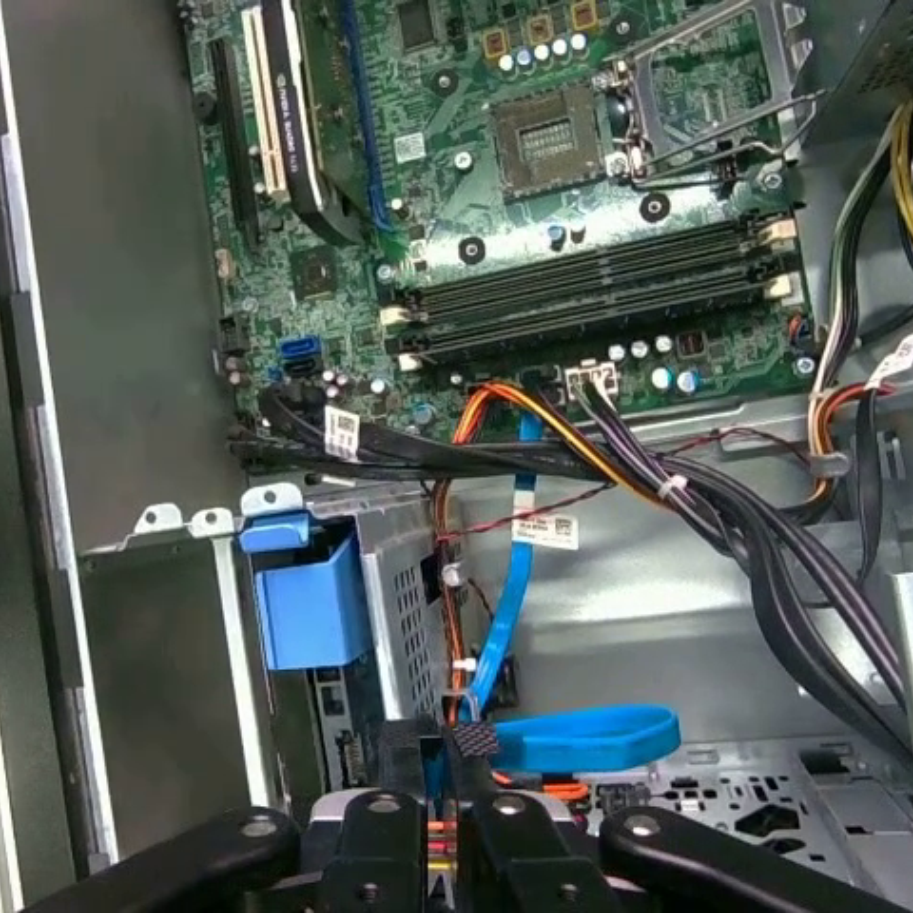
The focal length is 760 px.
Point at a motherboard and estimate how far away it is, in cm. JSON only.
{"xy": [468, 191], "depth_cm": 32.4}
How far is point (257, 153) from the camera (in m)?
0.341
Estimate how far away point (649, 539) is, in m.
0.320
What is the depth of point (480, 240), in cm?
32.2
